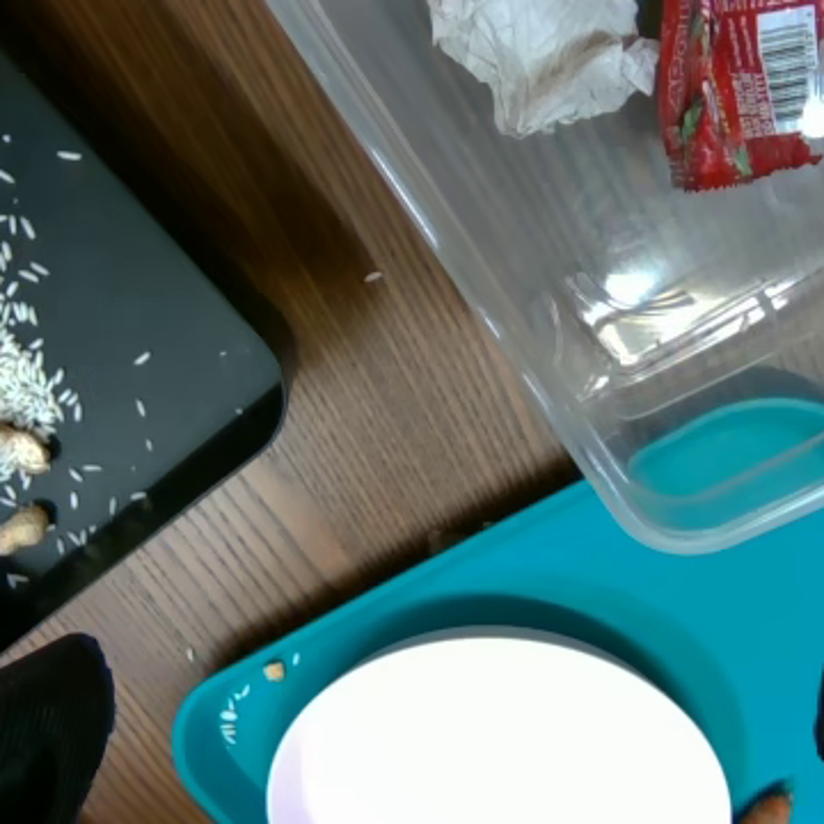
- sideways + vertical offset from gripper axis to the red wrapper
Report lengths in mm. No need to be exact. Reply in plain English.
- The move is 76 millimeters right and 69 millimeters up.
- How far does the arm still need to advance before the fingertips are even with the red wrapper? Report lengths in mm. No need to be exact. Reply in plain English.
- 148 millimeters along the approach axis.
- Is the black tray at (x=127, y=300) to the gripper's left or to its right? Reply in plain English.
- From what I can see, left.
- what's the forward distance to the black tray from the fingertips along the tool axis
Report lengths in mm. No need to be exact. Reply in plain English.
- The black tray: 173 millimeters.
